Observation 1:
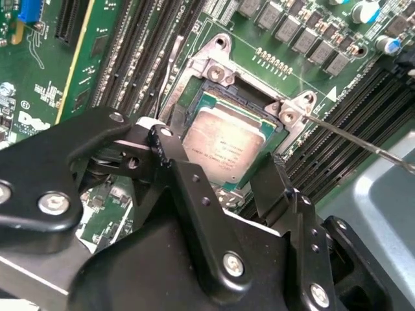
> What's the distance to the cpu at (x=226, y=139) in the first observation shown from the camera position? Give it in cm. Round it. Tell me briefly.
It's about 14 centimetres away.
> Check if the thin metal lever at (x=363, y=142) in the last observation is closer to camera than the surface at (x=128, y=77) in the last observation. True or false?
true
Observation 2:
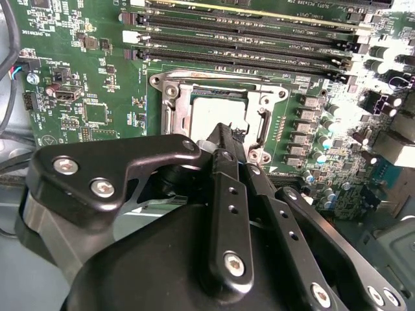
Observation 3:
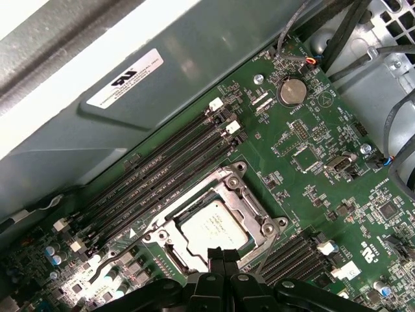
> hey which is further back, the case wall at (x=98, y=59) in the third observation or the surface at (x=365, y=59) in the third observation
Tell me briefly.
I think the surface at (x=365, y=59) in the third observation.
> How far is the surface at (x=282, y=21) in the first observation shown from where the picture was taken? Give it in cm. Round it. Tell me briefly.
It's about 12 centimetres away.
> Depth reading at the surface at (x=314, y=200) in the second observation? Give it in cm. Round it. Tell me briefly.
I'd estimate 24 centimetres.
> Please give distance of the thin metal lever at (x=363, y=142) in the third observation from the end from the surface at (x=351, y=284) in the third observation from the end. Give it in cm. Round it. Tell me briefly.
Roughly 5 centimetres in a straight line.
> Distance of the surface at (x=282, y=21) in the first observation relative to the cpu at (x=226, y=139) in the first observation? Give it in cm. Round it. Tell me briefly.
6 centimetres or so.
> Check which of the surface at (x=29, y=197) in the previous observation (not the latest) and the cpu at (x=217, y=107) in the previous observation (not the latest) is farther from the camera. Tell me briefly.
The cpu at (x=217, y=107) in the previous observation (not the latest), I'd say.
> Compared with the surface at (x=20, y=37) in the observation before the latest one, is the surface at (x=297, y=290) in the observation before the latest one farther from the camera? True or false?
false
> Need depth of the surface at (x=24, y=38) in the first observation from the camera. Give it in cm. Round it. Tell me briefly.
13 centimetres from the camera.
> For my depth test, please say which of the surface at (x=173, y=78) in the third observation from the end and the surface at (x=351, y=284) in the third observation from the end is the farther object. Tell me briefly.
The surface at (x=173, y=78) in the third observation from the end lies farther out.
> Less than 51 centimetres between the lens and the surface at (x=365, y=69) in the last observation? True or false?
true
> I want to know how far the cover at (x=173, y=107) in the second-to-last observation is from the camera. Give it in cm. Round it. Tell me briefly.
Looks like 19 centimetres.
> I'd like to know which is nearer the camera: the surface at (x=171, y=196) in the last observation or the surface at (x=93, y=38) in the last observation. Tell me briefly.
The surface at (x=93, y=38) in the last observation is nearer.
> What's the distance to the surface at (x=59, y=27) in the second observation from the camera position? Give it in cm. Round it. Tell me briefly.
17 centimetres, roughly.
